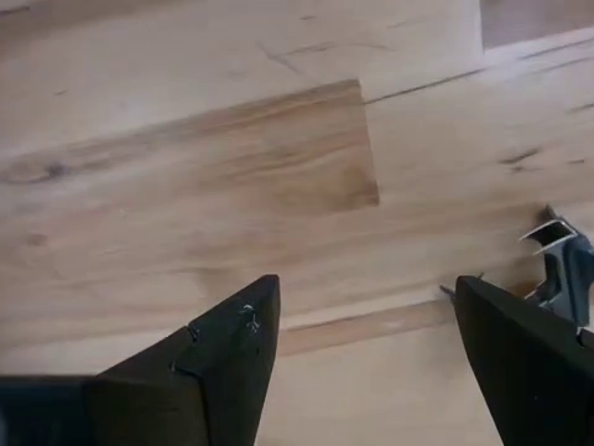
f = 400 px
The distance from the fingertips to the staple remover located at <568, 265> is 74 millimeters.
